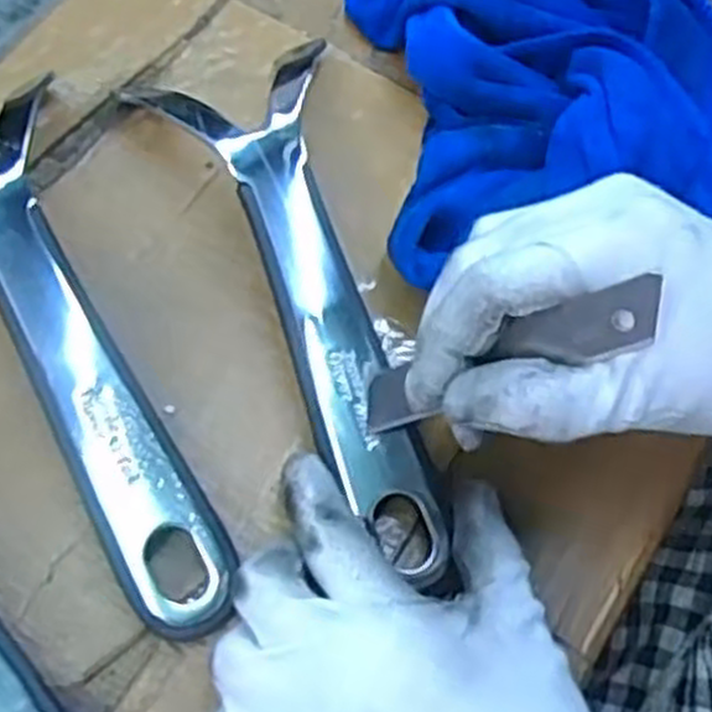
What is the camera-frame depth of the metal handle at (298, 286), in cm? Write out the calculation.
Edges: (294, 49), (438, 595)
Physical size parallel to the image plane ≈ 20.1 cm
Size in pixels = √((438 - 294)² + (595 - 49)²) = 565 px
Focal length ≈ 940 px
Distance from the camera = focal length × physical size / size in pixels = 940 × 20.1 / 565 = 33.4 cm
